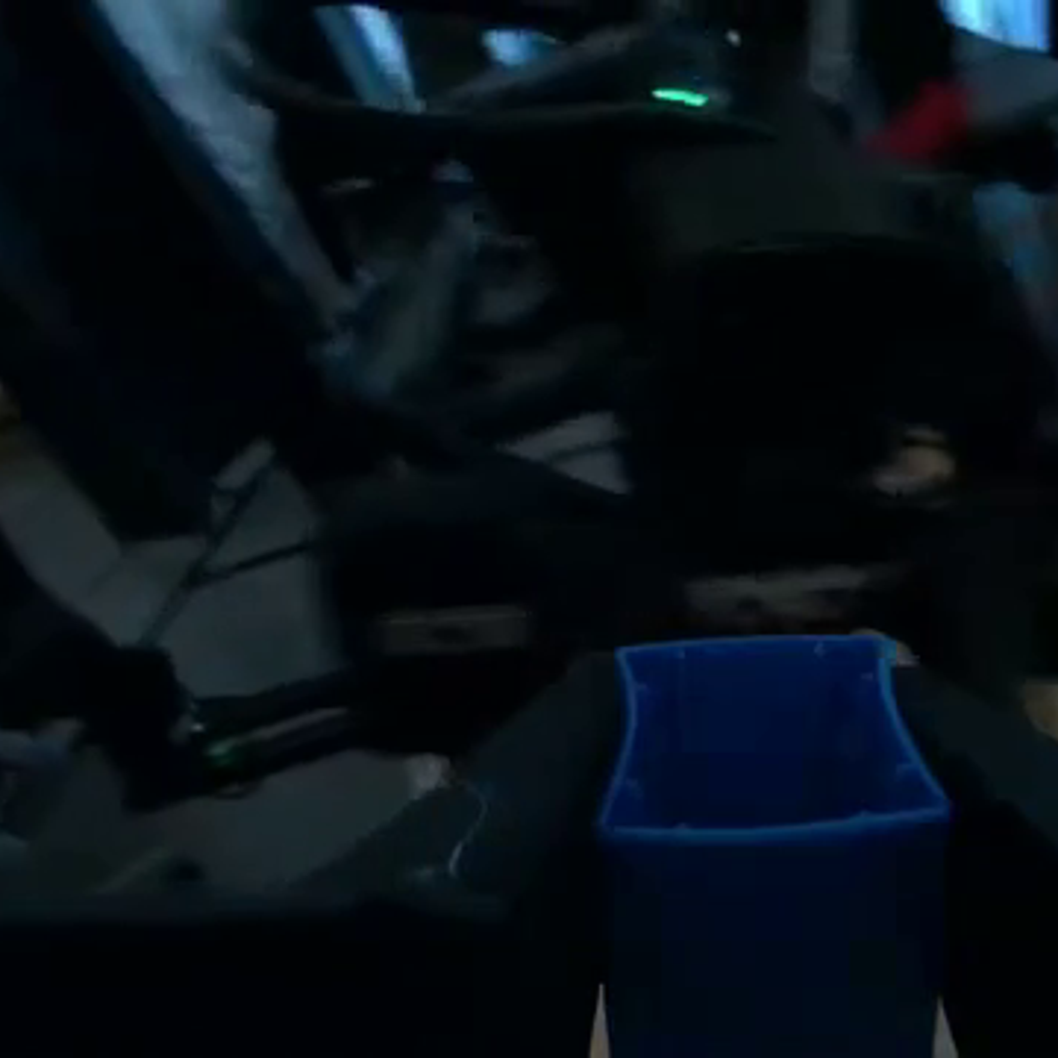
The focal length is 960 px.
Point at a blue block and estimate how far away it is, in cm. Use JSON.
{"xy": [774, 806], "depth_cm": 10.8}
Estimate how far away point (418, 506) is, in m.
0.181
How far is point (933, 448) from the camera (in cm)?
20.7
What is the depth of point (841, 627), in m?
0.207
